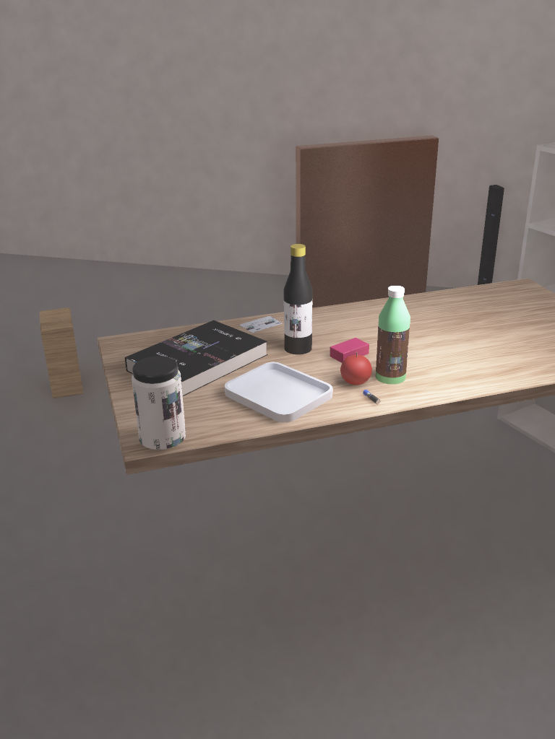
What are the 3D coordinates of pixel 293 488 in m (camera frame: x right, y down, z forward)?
(0.053, 0.390, 2.405)

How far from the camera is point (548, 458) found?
2534mm

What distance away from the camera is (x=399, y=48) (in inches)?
136.58

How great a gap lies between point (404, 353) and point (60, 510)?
4.509 ft

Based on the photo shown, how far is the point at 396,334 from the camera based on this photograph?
1.404 metres

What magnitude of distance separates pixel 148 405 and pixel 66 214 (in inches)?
134.04

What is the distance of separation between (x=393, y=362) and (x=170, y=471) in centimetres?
127.1

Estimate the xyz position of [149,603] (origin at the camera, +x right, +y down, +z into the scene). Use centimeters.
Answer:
(-34.2, 62.6, 197.1)

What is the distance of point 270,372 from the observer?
1502 millimetres

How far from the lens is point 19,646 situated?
6.073ft

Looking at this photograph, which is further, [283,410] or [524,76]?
[524,76]

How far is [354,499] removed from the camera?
2350mm

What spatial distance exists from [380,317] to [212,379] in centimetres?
35.3

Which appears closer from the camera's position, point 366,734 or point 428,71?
point 366,734

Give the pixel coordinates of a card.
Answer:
(260, 324)

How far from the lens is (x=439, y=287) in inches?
155.20

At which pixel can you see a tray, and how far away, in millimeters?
(278, 391), 1431 millimeters

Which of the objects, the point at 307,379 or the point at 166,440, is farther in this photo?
the point at 307,379

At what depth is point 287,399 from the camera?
1403 millimetres
